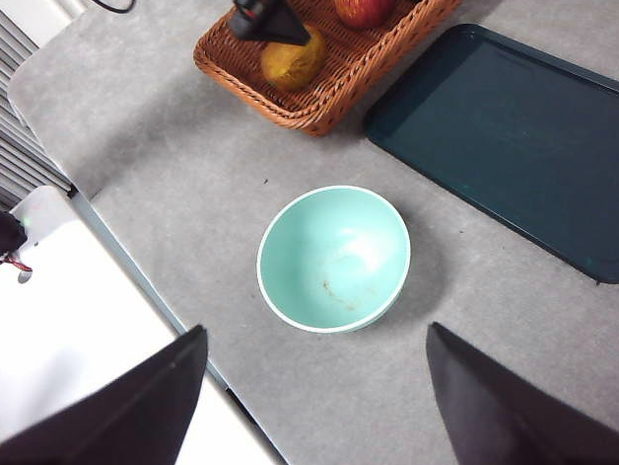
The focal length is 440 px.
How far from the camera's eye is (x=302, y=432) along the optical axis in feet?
1.12

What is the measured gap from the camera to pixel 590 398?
11.62 inches

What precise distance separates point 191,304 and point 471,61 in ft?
1.18

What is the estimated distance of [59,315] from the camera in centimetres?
46.0

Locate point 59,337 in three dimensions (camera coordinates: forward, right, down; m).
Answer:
(0.448, -0.248, 0.104)

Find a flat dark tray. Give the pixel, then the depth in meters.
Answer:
(506,134), 0.392 meters

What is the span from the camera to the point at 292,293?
14.47 inches

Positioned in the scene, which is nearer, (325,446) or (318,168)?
(325,446)

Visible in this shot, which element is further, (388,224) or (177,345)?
(388,224)

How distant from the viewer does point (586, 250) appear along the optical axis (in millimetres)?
330

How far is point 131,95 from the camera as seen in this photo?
1.896 feet

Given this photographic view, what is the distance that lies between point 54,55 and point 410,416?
0.70m

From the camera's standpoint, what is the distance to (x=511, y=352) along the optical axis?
32.2cm

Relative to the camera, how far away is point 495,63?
42.8cm

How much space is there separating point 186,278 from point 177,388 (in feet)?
1.13

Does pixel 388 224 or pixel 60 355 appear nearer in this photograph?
pixel 388 224

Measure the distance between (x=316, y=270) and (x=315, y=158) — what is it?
12.3 cm

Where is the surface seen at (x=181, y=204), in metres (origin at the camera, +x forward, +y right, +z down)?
(0.475, -0.136, -0.029)
